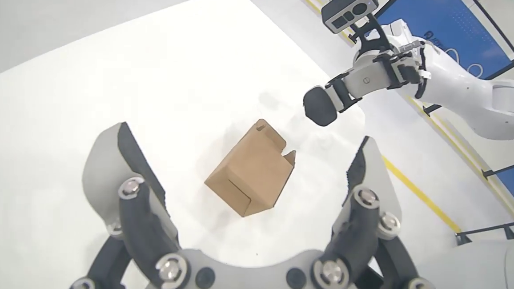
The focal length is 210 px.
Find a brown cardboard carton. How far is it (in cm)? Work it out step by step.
Position in the image: (251, 178)
Opposite edges: (232, 149), (280, 192)
Apparent size = √((280 - 232)² + (192 - 149)²) = 64 px
Real size ≈ 8.8 cm
Depth = focal length × real size / apparent size = 210 × 8.8 / 64 = 28.9 cm
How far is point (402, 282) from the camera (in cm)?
6.6
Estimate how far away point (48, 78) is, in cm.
26.9
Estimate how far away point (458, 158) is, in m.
2.524
